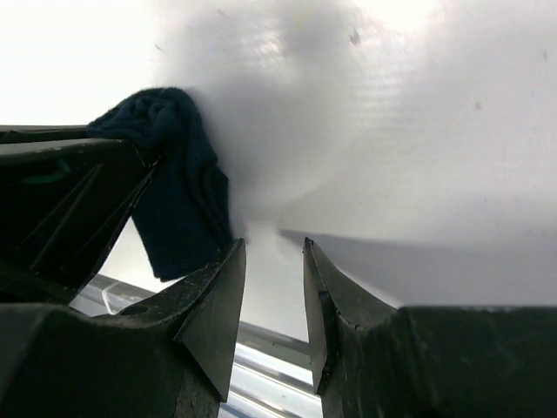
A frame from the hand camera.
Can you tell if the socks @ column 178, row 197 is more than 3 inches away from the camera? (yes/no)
Yes
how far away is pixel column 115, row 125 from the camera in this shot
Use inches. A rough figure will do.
6 inches
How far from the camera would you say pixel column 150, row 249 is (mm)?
178 millimeters
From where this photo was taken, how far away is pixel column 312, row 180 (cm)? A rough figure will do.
14 centimeters
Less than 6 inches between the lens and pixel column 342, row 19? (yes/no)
Yes
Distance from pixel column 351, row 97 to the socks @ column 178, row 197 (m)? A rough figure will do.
0.09 meters
